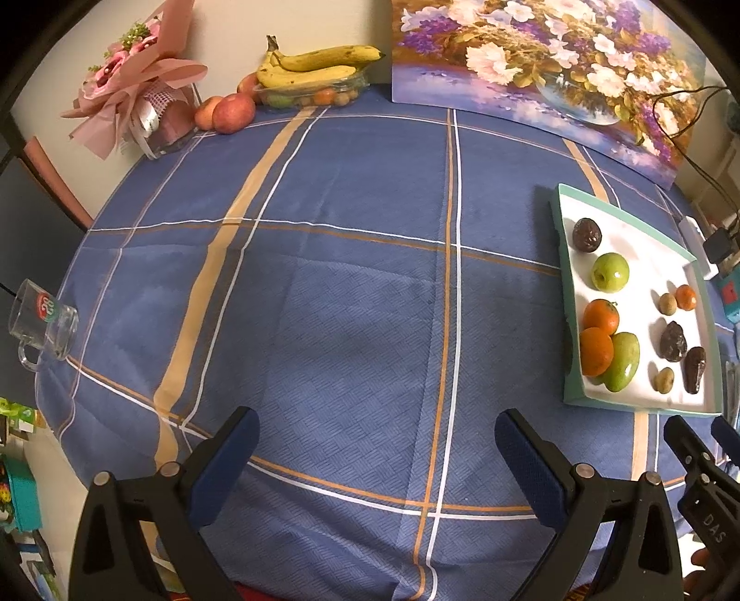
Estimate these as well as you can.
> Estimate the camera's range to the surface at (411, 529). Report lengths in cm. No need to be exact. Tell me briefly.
In camera coordinates, the surface at (411, 529) has a depth of 15 centimetres.
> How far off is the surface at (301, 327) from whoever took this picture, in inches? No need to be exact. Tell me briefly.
Relative to the camera, the surface at (301, 327) sits at a depth of 8 inches.
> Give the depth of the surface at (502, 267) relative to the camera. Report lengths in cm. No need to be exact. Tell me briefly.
Along the camera's viewing axis, the surface at (502, 267) is 23 centimetres out.
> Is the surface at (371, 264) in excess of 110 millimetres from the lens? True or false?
True.
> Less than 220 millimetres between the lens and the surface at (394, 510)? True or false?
True.
